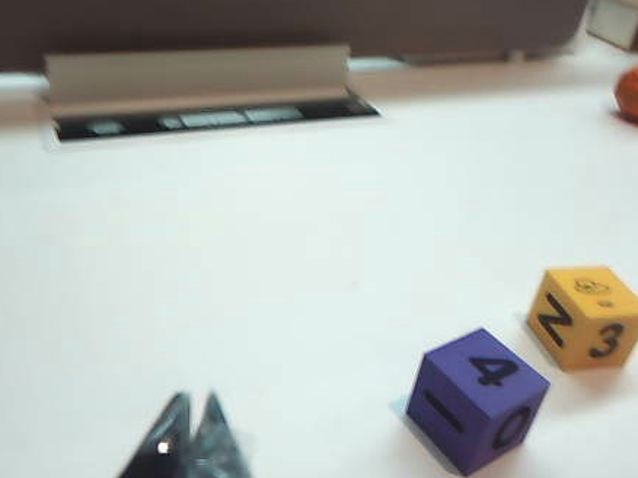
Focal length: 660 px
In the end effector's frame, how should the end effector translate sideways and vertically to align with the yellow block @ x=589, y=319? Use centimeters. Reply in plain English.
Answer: To line the gripper up with the yellow block @ x=589, y=319 in its own frame, it should move 21.9 cm to the right and 22.2 cm down.
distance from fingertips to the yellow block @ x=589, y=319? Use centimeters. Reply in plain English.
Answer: Close to 40.6 cm.
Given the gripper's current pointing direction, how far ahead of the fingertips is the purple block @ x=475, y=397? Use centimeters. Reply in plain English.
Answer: That'd be 18.7 cm.
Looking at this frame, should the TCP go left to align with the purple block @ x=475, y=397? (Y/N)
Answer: N
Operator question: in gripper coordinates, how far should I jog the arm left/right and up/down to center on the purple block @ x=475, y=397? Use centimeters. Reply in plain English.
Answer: It's 12.4 cm to the right and 20.9 cm down.
